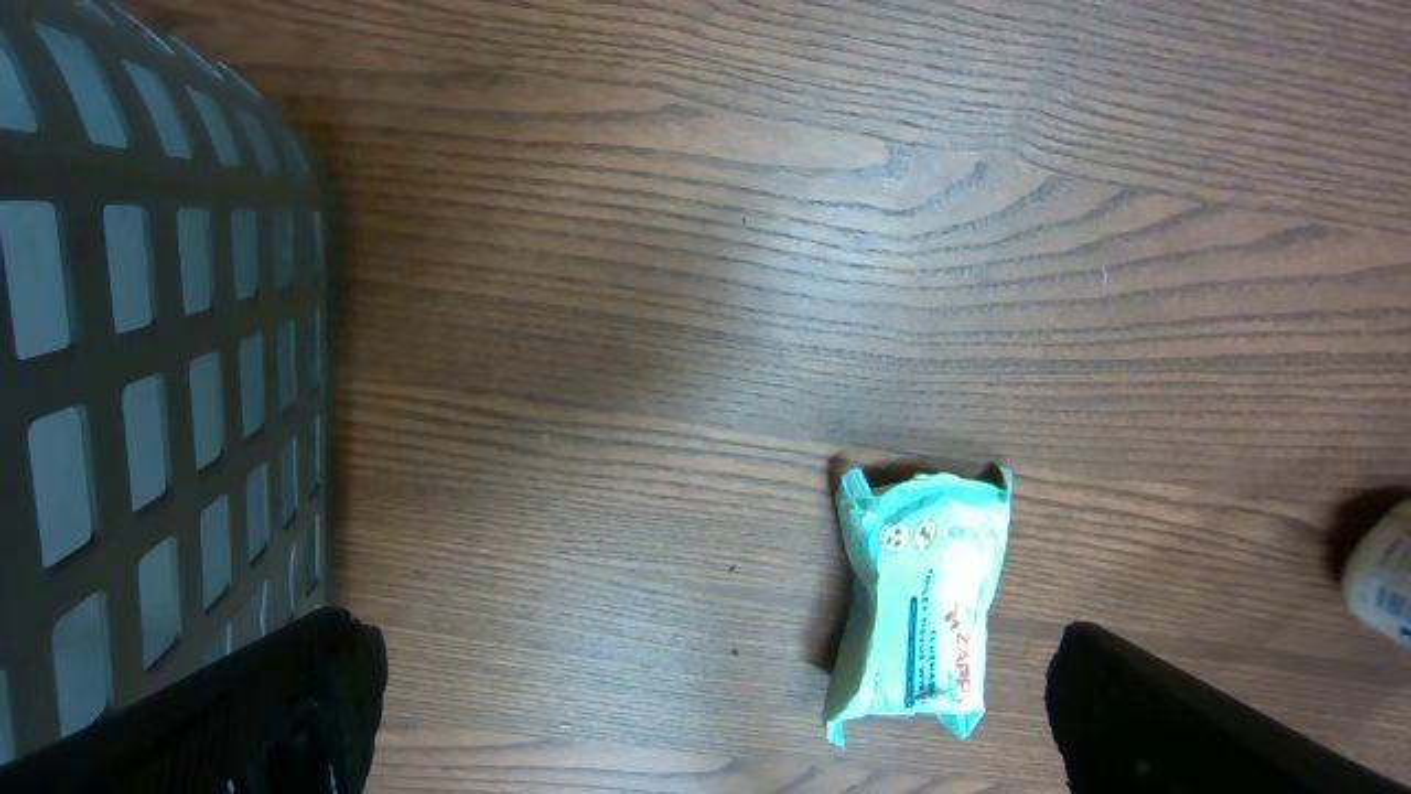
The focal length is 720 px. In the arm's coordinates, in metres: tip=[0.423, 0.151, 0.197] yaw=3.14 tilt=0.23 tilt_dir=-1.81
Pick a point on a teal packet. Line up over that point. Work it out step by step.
Teal packet: pixel (924, 596)
Where the gripper would land: (679, 368)
Error right in the image ≈ 0.100 m
Error up in the image ≈ -0.091 m
Image right, in the arm's axes = (cos(yaw), sin(yaw)) = (cos(3.14), sin(3.14)) = (-1.000, 0.002)
Image up, in the arm's axes = (-sin(yaw), cos(yaw)) = (-0.002, -1.000)
Move = error right * image right + error up * image up = 0.100 * (-1.000, 0.002) + (-0.091) * (-0.002, -1.000) = (-0.100, 0.091) m
Goal = tip + move = (0.423, 0.151) + (-0.100, 0.091) = (0.323, 0.242) m
Distance to move = sqrt((-0.100)^2 + 0.091^2) = 0.135 m
Already lined up (within 0.02 m)? 0.135 >= 0.02, so no
